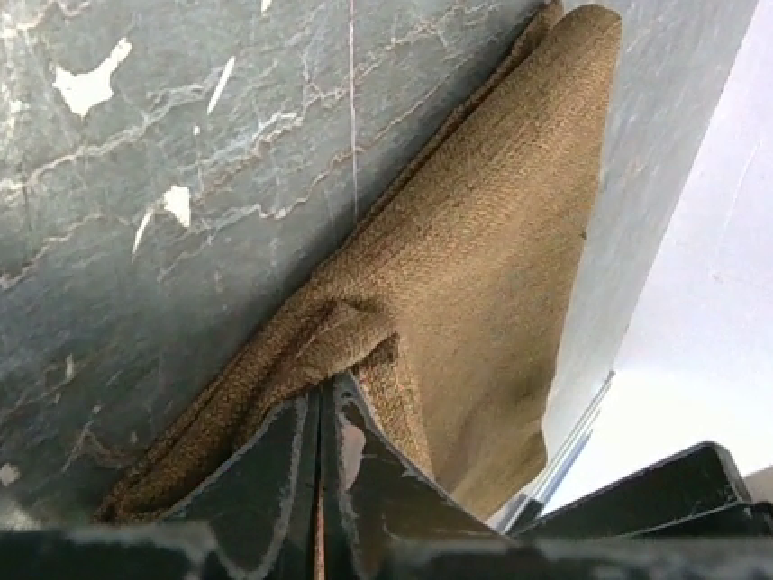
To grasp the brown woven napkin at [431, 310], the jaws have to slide right.
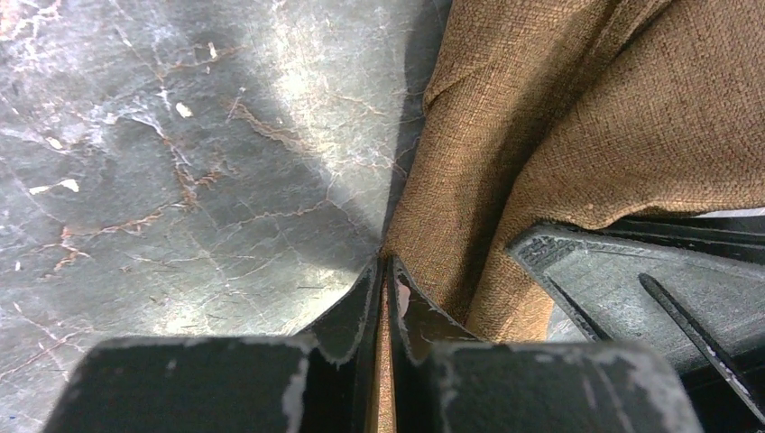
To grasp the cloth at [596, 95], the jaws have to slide right.
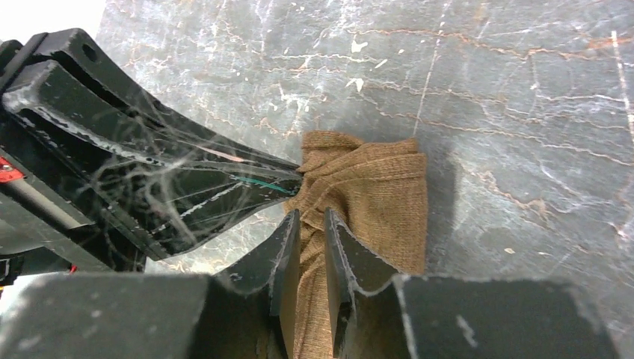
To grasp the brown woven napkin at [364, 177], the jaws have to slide right.
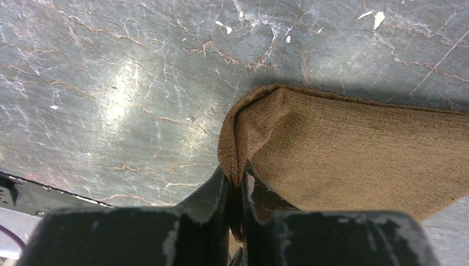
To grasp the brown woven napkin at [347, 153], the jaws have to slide right.
